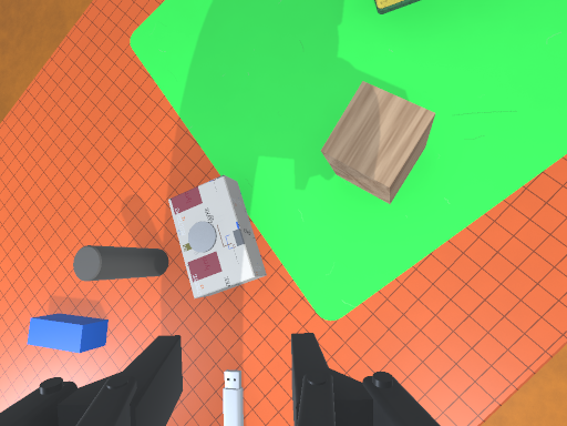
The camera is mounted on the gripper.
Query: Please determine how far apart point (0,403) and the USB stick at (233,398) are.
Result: Roughly 24.6 cm.
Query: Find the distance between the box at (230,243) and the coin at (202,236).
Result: Roughly 2.3 cm.
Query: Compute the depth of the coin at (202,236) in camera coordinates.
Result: Roughly 26.3 cm.
